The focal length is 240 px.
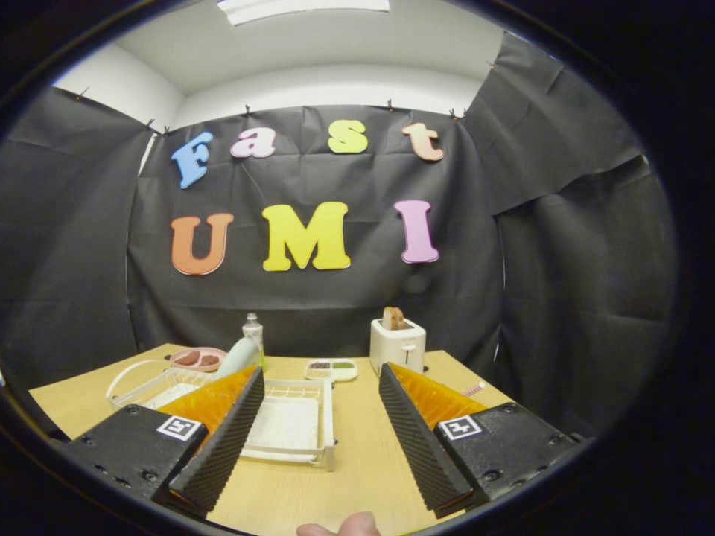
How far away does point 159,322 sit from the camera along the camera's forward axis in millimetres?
778

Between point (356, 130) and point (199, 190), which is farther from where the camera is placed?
point (356, 130)

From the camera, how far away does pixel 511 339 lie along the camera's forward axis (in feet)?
2.765

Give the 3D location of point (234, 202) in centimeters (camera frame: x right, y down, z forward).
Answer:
(-51.4, -33.1, 89.6)

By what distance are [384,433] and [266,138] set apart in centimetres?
130.8

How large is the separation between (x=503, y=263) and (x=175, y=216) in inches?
59.46

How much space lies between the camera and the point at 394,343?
58.4 centimetres

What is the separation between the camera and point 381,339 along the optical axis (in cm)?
62.1

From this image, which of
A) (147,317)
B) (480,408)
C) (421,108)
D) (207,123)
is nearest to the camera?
(480,408)

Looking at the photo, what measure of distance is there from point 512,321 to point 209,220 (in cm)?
139.7

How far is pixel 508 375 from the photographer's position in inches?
31.55

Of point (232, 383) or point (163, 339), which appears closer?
point (232, 383)

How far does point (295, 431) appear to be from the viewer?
1.030ft

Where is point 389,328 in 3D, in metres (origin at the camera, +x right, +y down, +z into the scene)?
(0.098, 0.206, 0.693)

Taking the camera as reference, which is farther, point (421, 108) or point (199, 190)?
point (421, 108)

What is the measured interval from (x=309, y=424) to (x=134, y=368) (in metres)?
0.583

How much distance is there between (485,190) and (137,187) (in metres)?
1.729

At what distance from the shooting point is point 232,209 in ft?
2.927

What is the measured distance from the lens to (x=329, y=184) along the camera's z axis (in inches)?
37.53

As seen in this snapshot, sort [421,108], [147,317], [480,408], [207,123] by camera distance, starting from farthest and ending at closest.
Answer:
[421,108] → [207,123] → [147,317] → [480,408]

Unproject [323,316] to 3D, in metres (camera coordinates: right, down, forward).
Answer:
(-0.127, 0.211, 0.896)

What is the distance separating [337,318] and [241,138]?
1085 mm

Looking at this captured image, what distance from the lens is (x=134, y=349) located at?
0.684 m
